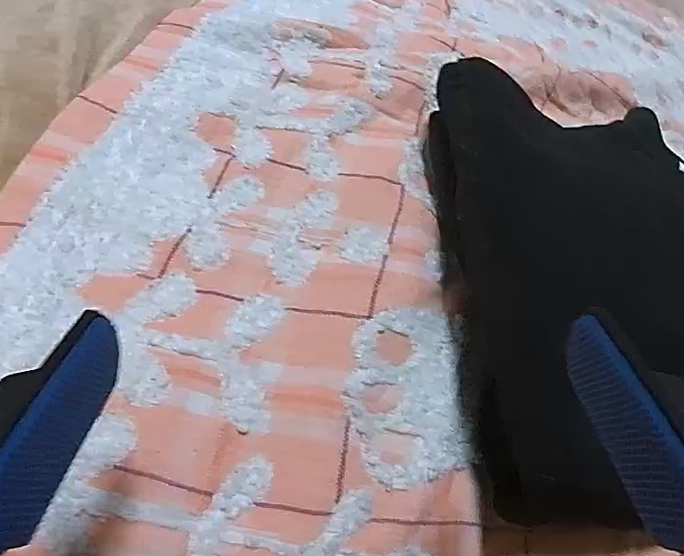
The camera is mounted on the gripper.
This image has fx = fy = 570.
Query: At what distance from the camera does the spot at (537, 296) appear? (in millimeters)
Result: 210 mm
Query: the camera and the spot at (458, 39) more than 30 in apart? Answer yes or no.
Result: no
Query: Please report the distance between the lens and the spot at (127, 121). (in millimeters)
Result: 236 mm
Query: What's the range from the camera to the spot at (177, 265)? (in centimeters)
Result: 21.0 cm
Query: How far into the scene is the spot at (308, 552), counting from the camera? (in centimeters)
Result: 16.2 cm
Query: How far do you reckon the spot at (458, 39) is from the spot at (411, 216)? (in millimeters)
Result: 174 mm
